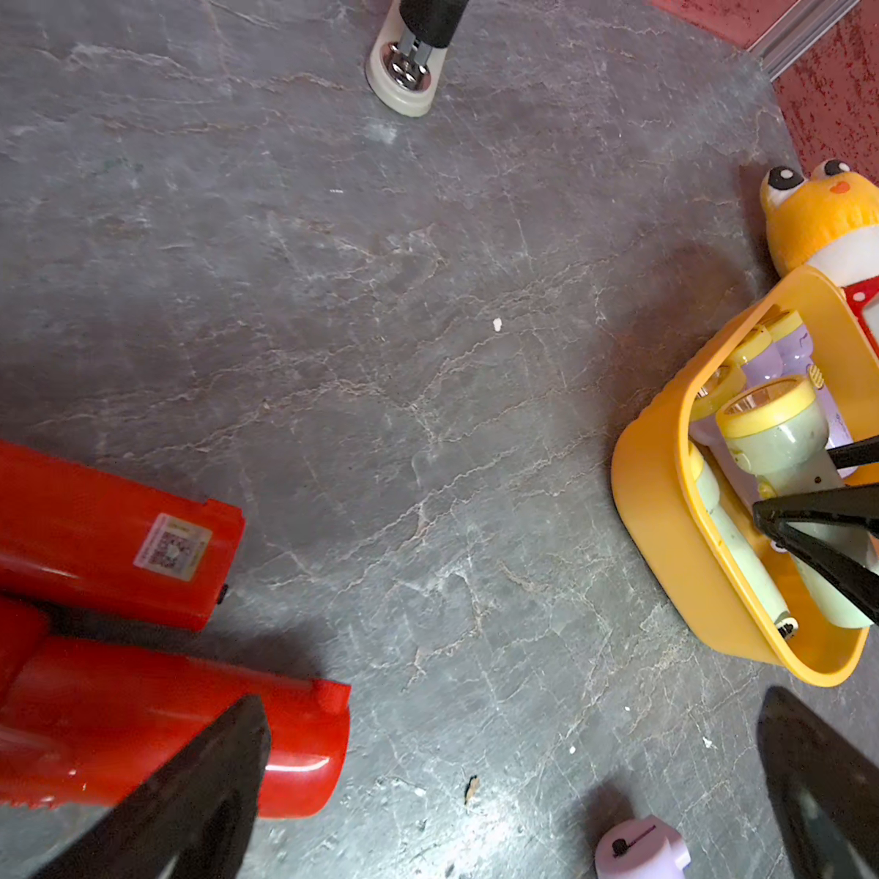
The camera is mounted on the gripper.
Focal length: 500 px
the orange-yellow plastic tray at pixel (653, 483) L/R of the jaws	right
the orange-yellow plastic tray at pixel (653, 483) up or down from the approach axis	down
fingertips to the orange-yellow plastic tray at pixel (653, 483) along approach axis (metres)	0.146
